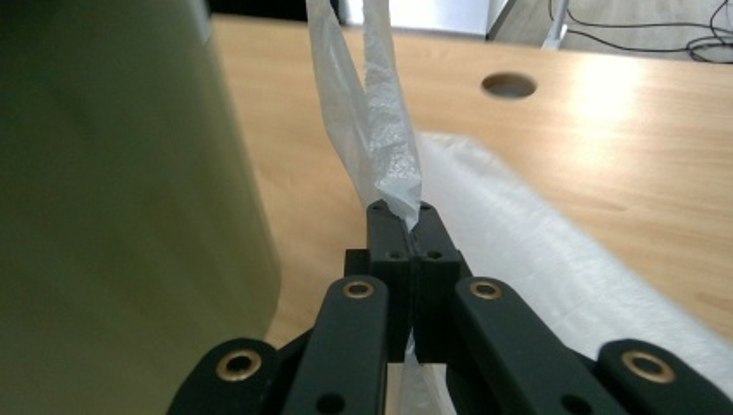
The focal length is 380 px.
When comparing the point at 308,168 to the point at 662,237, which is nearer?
the point at 662,237

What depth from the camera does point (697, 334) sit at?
0.18m

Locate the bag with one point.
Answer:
(372,130)

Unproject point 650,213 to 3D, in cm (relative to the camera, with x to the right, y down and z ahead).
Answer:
(17.9, 0.4, 23.3)

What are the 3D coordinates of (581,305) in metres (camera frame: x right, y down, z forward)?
(0.115, 0.052, 0.198)

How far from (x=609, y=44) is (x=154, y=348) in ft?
6.51

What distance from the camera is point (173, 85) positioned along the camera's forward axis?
117 mm

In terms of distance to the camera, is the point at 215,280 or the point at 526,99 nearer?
the point at 215,280

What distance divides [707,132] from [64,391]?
15.80 inches

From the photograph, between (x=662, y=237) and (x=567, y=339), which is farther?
(x=662, y=237)

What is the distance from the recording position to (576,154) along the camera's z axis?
0.28m

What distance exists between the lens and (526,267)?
0.22 meters

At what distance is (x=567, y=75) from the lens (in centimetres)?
35.3

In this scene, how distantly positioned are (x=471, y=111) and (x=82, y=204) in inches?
11.64

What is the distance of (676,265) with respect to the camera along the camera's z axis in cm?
20.8

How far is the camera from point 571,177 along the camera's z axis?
0.26 metres

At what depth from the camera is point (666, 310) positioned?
19.1 cm
